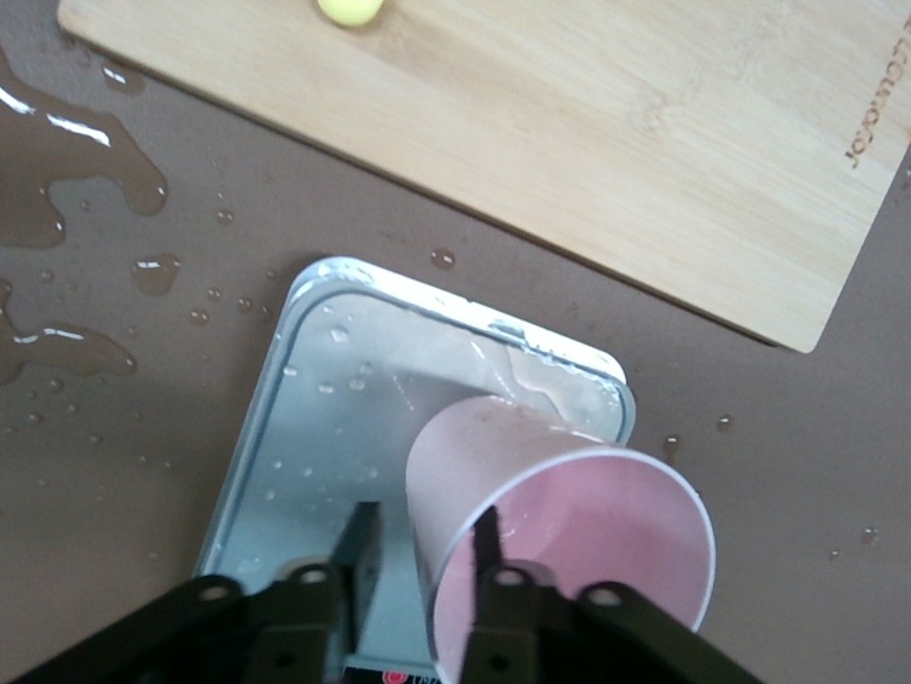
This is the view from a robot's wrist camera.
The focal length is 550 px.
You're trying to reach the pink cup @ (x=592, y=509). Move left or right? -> right
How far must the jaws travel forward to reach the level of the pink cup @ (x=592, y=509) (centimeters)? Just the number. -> 2.5
